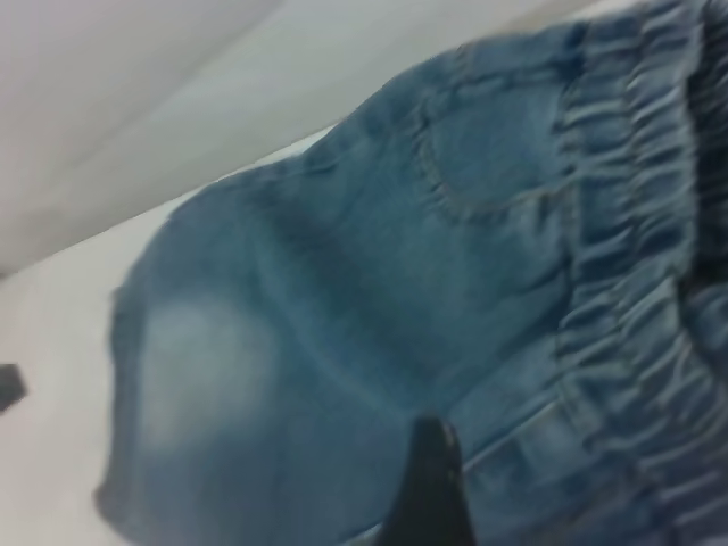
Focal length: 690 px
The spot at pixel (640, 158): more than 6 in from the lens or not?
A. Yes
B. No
A
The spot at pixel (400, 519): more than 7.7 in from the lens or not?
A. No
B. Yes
A
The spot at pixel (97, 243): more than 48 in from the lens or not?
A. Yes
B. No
B
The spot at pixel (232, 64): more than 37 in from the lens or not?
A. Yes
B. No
B
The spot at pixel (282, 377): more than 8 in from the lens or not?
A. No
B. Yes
B
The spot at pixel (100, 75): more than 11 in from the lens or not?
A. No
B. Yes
B
